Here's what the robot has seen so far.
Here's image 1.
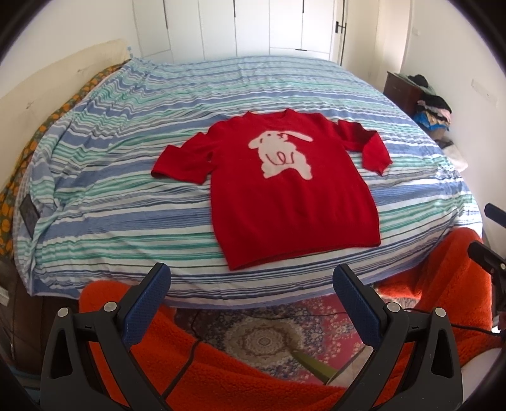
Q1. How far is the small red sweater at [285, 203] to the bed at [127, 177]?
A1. 0.410 m

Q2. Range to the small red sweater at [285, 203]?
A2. 0.362 m

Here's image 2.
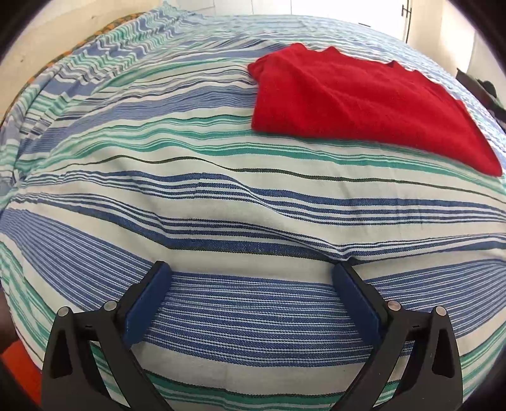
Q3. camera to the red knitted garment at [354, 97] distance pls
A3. 0.130 m

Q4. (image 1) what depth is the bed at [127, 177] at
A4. 0.444 m

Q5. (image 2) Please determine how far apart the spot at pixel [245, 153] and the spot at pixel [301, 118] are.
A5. 0.052 m

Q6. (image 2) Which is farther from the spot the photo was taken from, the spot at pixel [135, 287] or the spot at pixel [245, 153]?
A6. The spot at pixel [245, 153]

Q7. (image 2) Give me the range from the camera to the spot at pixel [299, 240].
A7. 0.090 m

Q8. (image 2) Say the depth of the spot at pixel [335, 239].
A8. 0.090 m

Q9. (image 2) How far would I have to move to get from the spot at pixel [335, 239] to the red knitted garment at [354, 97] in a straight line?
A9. 0.126 m

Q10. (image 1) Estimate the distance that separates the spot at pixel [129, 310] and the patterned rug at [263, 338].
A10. 0.703 m

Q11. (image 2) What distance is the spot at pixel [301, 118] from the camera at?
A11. 0.130 m

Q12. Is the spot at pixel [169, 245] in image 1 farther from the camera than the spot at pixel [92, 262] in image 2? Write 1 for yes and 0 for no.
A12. 1

